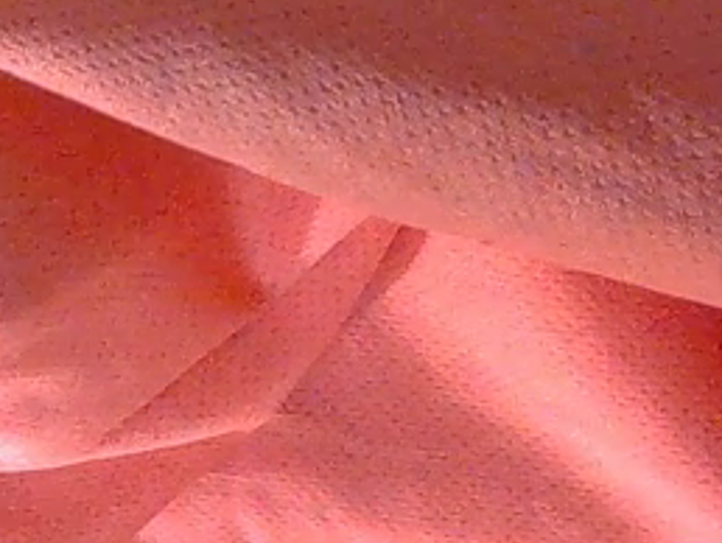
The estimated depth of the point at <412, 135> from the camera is 4.1 inches.
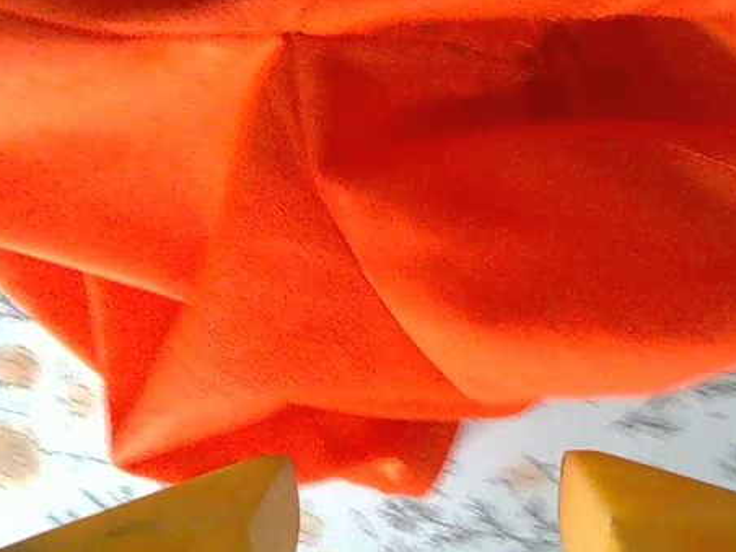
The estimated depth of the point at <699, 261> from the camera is 5.2 inches.
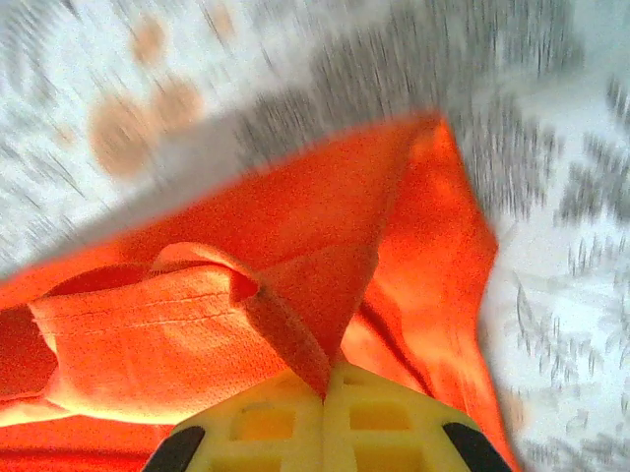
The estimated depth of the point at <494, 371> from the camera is 6.9 inches.
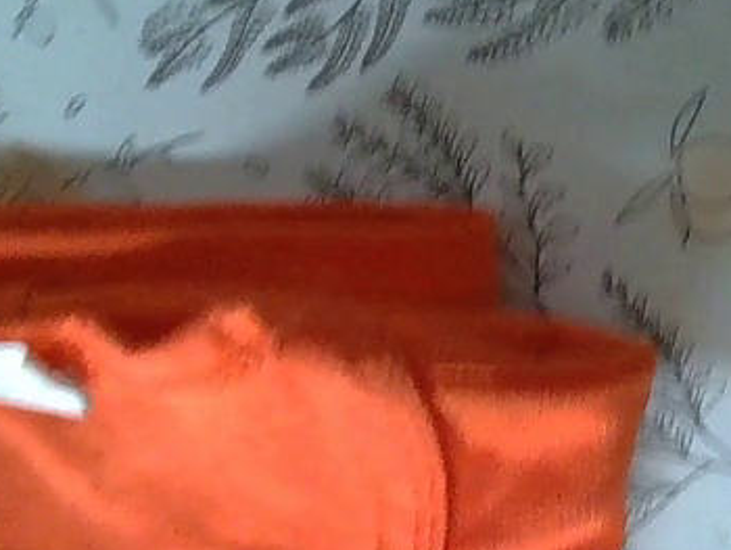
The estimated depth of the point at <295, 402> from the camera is 4.5 inches.
